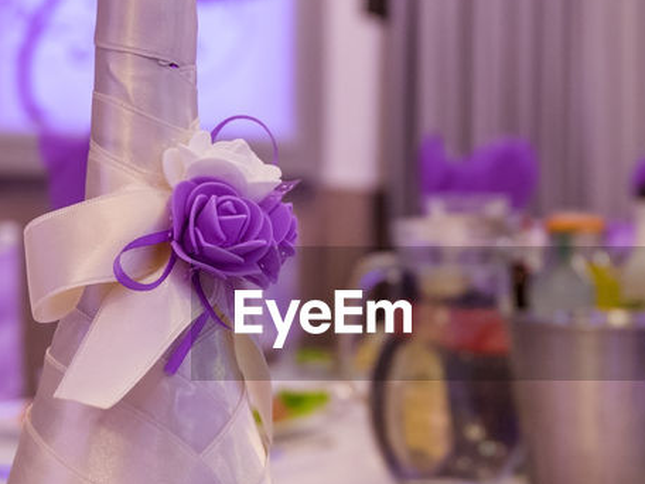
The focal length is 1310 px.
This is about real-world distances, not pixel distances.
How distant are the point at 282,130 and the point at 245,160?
11.5 ft

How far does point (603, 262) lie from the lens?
1065 mm

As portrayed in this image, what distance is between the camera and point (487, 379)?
3.10ft

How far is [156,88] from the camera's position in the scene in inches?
15.4

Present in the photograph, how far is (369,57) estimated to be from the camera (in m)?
4.43

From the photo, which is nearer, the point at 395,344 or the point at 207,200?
the point at 207,200

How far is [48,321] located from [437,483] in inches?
24.0

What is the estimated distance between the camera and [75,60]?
0.39 m

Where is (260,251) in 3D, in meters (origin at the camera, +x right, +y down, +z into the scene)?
(-0.02, 0.00, 0.38)

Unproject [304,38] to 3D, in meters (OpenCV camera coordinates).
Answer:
(-0.05, -0.62, 4.07)

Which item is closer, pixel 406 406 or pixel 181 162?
pixel 181 162

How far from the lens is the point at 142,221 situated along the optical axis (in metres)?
0.38

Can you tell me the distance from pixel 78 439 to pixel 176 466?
28mm

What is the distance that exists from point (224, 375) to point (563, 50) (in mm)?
4856

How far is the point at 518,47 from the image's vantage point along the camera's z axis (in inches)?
187

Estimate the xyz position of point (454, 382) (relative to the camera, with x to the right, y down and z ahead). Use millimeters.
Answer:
(96, 102, 942)

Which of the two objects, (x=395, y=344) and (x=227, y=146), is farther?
(x=395, y=344)

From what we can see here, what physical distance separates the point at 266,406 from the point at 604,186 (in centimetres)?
505

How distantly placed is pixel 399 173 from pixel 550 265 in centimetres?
335

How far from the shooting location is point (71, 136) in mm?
440

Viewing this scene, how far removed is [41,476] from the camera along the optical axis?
377 millimetres
